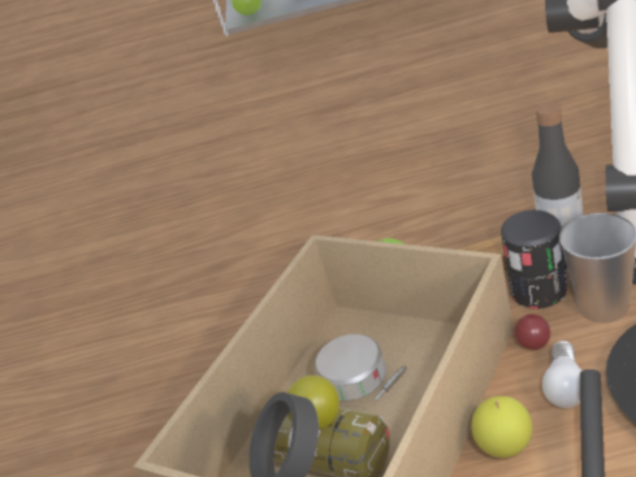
From the camera's viewpoint, the closer of the cup seen at (600, 274) and the point at (492, 234) is the cup seen at (600, 274).
From the camera's viewpoint, the closer of the point at (263, 282) and the can seen at (351, 365) is the can seen at (351, 365).
From the camera's viewpoint, the closer of the point at (341, 463) and the point at (200, 346) is the point at (341, 463).
From the camera's viewpoint, the closer of the point at (471, 328) and the point at (385, 300) is the point at (471, 328).
The point at (523, 247) is at a depth of 0.959 meters.
